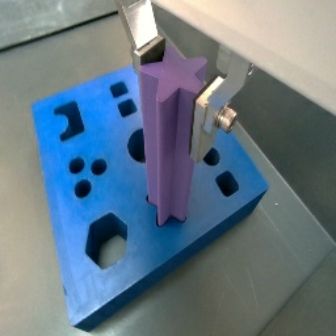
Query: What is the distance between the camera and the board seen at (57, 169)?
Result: 0.239 m
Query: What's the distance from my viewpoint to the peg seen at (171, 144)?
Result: 0.145 m
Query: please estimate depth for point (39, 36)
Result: 0.431 m
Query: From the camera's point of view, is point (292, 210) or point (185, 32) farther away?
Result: point (185, 32)
